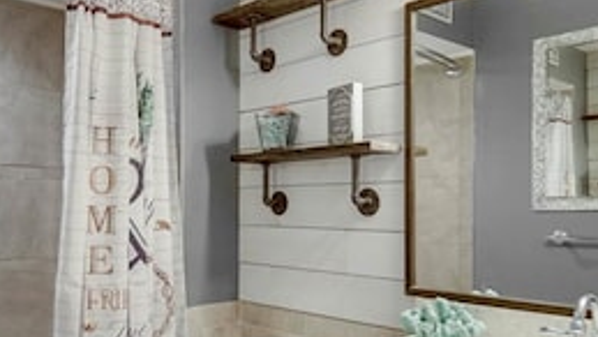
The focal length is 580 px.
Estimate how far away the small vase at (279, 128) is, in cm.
197.3
